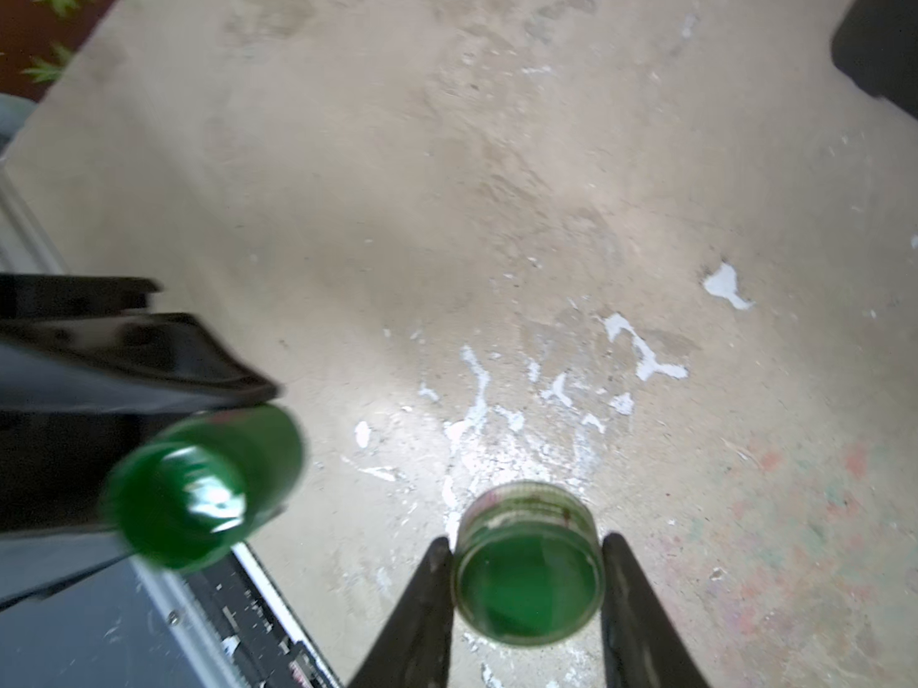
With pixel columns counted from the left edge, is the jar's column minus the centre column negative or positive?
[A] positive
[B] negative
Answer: B
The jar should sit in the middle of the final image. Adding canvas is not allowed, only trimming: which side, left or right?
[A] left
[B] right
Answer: B
